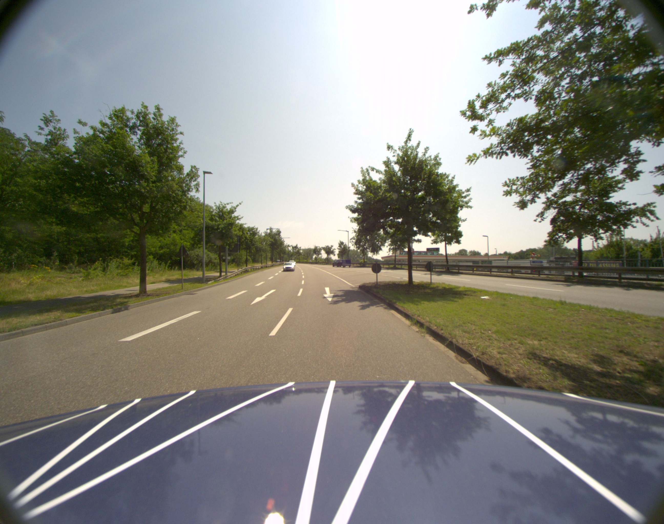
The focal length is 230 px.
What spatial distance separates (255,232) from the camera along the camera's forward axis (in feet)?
113

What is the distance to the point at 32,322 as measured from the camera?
696 centimetres

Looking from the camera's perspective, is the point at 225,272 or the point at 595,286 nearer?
the point at 595,286

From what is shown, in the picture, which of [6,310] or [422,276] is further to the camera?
[422,276]

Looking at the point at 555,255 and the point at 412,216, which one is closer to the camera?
the point at 412,216

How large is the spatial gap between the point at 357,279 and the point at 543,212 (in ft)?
42.5

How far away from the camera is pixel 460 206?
452 inches

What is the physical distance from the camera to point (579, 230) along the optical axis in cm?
1321

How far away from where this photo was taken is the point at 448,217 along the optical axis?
10188 mm

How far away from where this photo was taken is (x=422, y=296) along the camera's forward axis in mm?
9884

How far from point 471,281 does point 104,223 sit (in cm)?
2153

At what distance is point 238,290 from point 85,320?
7.67m

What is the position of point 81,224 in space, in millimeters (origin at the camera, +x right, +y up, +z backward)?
(-10693, 1729, -9907)

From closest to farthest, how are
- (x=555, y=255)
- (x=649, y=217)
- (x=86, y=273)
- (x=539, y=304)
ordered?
(x=539, y=304)
(x=649, y=217)
(x=86, y=273)
(x=555, y=255)

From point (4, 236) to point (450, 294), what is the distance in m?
28.4

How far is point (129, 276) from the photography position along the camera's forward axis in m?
21.0

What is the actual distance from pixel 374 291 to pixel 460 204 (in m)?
5.95

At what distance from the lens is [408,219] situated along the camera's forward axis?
38.4 ft

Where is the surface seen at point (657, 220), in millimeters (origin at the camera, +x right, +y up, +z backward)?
(15751, 2138, -11310)

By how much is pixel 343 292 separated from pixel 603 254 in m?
36.5

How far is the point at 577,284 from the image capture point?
41.2 feet

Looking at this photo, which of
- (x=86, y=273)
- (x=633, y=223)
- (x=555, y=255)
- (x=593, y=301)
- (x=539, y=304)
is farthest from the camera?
(x=555, y=255)

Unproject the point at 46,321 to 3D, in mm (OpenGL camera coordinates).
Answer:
(-8716, -1734, -7077)
